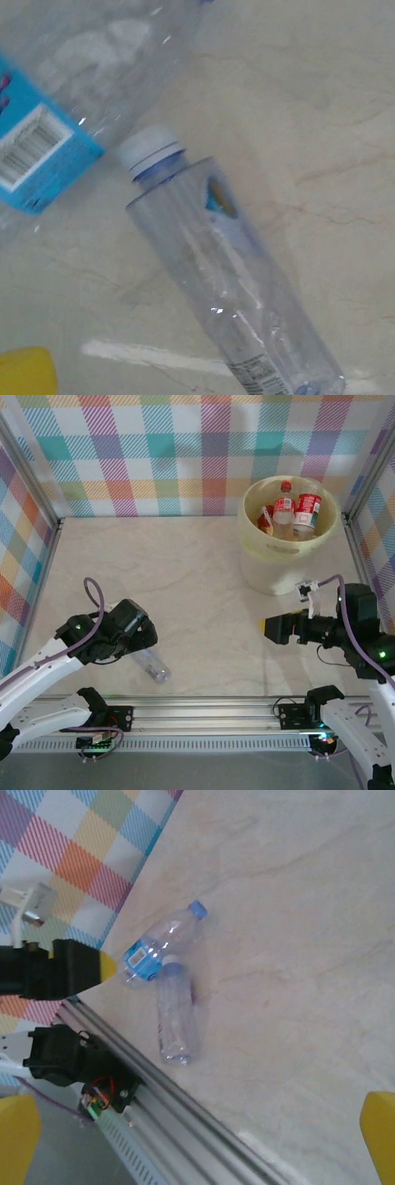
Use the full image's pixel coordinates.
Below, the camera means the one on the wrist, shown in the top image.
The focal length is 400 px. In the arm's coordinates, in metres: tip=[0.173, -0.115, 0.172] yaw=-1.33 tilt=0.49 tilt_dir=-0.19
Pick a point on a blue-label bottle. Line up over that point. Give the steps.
Blue-label bottle: pixel (26, 125)
Where the gripper would land: (203, 283)
Offset right in the picture ≈ -0.076 m
Offset up in the picture ≈ 0.073 m
Picture right, in the arm's axes = (cos(yaw), sin(yaw)) = (cos(-1.33), sin(-1.33)) = (0.238, -0.971)
Picture up, in the arm's axes = (-sin(yaw), cos(yaw)) = (0.971, 0.238)
Move = offset right × picture right + offset up × picture up = -0.076 × (0.238, -0.971) + 0.073 × (0.971, 0.238) = (0.053, 0.091) m
Target = tip + move = (0.173, -0.115) + (0.053, 0.091) = (0.226, -0.024) m
Distance to move = √(0.053² + 0.091²) = 0.105 m
Lined up before the move (within 0.02 m)? 0.105 ≥ 0.02, so no
